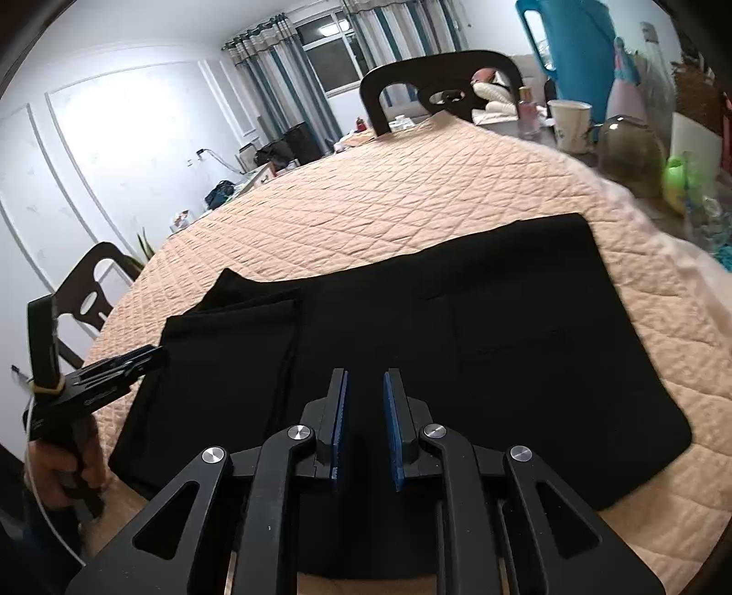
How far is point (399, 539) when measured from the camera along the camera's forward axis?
9.0cm

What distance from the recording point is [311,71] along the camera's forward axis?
2.933m

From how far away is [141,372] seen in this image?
0.197m

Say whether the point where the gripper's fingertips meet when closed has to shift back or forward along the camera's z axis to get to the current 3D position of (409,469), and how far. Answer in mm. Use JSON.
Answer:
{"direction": "back", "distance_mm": 62}

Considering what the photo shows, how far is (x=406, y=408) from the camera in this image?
0.090 metres

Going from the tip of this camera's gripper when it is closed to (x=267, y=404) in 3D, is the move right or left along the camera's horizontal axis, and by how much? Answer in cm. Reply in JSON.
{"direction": "left", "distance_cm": 6.0}

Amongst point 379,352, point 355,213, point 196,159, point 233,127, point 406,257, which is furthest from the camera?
point 233,127

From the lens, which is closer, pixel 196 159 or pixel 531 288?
pixel 531 288

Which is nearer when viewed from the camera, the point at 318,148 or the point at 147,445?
the point at 147,445

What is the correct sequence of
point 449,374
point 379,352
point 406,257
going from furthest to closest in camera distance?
point 406,257, point 379,352, point 449,374

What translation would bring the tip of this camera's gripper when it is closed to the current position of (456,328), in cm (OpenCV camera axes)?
(4.7, -2.5, 1.1)

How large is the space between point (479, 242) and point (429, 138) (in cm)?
39.8

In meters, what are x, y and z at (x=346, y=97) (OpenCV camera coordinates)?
(-0.261, -3.055, 3.276)

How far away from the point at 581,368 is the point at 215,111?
12.525ft

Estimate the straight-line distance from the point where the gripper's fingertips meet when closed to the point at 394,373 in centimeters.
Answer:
2.2

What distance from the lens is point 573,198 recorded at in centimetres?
19.1

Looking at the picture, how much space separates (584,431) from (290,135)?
421.3 cm

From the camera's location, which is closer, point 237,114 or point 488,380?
point 488,380

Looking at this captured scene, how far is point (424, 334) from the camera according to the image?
147 millimetres

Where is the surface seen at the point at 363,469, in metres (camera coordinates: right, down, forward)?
(-0.001, 0.076, 0.116)

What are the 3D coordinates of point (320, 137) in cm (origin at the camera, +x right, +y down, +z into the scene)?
(-65.4, -255.7, 365.1)

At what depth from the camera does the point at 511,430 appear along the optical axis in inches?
3.91

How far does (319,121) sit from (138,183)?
293.9 cm

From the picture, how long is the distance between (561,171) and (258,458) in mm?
327

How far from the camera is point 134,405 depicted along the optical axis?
205 millimetres

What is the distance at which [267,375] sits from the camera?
0.569 feet

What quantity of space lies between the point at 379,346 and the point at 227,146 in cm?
352.5
